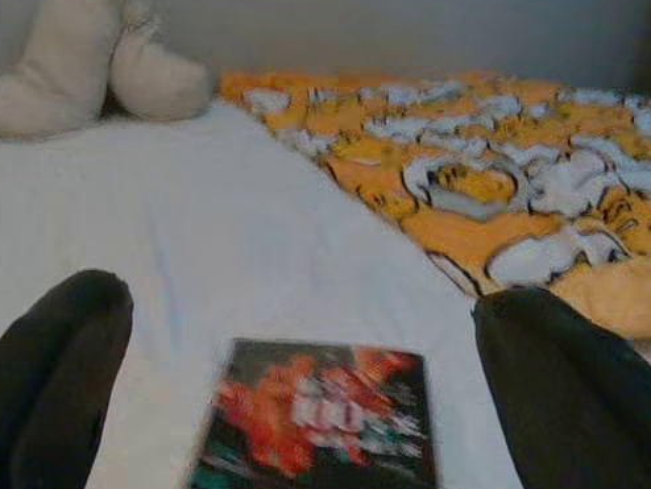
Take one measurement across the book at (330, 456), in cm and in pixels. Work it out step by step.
Actual size: about 13.4 cm
Opposite edges: (200, 456), (432, 456)
Size in pixels = 432 - 200 = 232 px
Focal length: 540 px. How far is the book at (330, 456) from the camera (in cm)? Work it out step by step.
Depth = focal length * actual size / size in pixels = 540 * 13.4 / 232 = 31.2 cm
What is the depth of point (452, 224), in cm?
58.9
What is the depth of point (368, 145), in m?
0.845
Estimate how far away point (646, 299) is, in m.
0.398
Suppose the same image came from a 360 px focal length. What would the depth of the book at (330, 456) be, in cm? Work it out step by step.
Depth = focal length * actual size / size in pixels = 360 * 13.4 / 232 = 20.8 cm
